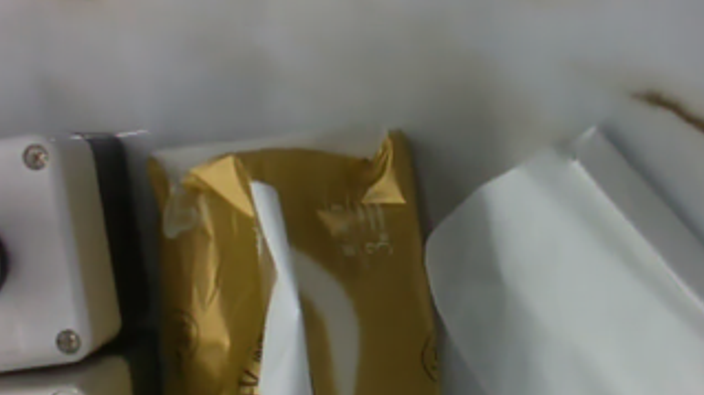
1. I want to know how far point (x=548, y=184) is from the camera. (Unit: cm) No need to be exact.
34 cm.
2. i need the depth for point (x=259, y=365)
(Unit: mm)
303 mm.
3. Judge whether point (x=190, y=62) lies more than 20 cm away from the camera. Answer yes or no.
Yes.
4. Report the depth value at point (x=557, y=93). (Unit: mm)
358 mm.
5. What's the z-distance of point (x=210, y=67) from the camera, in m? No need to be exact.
0.37 m.
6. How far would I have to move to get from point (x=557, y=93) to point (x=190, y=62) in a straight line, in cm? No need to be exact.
13 cm.
